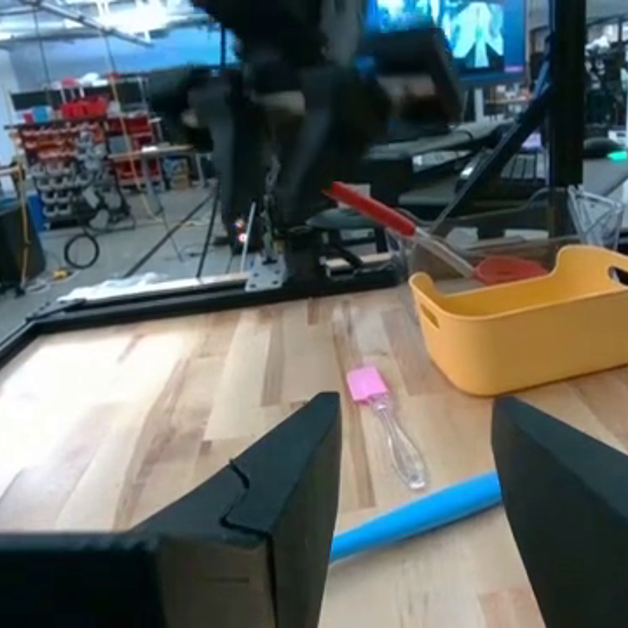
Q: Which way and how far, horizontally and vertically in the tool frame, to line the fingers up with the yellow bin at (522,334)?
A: The gripper should go 12 cm right and 11 cm down.
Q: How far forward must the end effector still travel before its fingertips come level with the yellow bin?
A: 33 cm or so.
